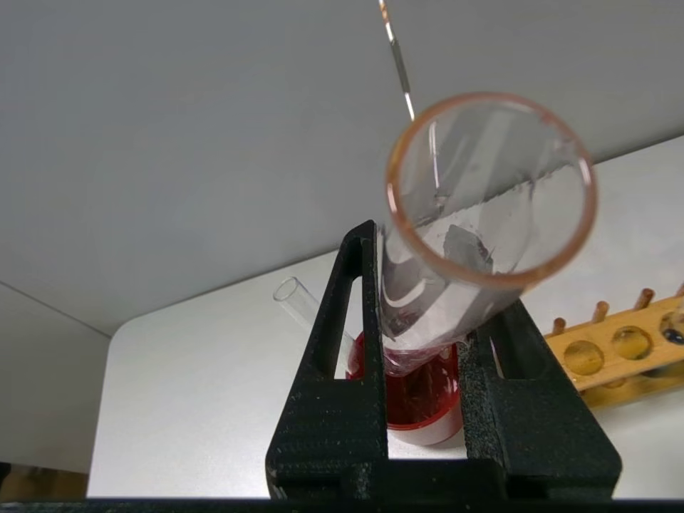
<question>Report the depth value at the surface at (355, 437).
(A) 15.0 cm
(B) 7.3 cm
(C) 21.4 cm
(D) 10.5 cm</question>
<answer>B</answer>
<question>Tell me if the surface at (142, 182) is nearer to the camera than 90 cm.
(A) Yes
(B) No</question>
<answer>A</answer>
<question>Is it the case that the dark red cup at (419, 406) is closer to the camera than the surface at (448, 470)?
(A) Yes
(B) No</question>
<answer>B</answer>
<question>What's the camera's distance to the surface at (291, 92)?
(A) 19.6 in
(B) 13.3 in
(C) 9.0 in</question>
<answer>B</answer>
